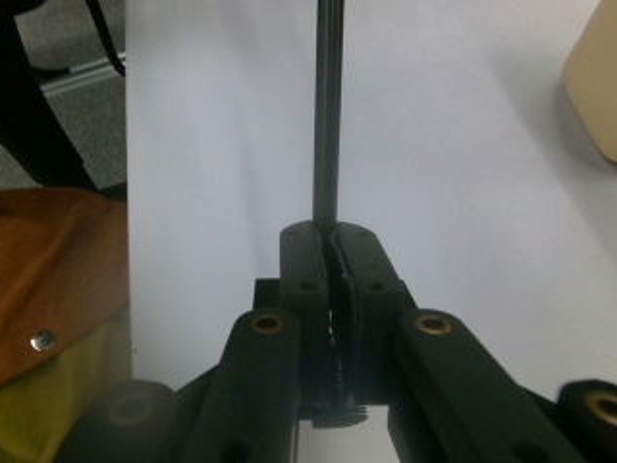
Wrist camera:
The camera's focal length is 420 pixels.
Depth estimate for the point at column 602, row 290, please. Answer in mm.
About 210 millimetres.
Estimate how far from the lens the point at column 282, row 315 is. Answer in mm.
About 74 millimetres.
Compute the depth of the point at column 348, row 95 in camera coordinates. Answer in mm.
About 275 millimetres.
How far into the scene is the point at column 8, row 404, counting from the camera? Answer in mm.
About 243 millimetres.
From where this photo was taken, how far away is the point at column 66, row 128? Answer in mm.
About 1138 millimetres.
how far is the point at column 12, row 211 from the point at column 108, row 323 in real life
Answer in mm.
About 179 millimetres.
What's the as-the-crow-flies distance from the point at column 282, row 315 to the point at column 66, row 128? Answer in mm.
About 1298 millimetres.
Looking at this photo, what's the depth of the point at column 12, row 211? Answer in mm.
About 381 millimetres.
